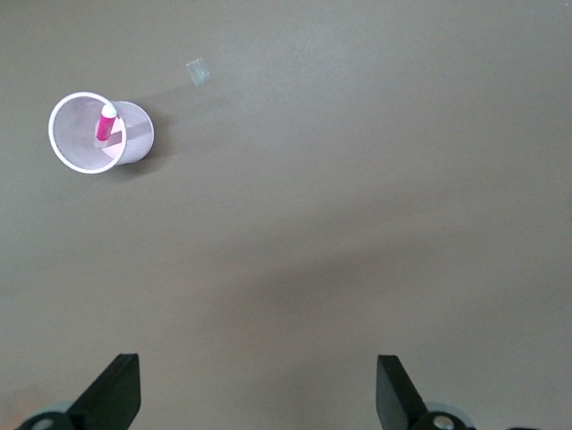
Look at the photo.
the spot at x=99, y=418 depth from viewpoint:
11.9 centimetres.
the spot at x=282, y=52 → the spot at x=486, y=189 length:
32.5 centimetres.
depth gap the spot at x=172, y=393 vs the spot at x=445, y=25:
12.5 centimetres.
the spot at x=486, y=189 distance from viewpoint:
53.6 centimetres.
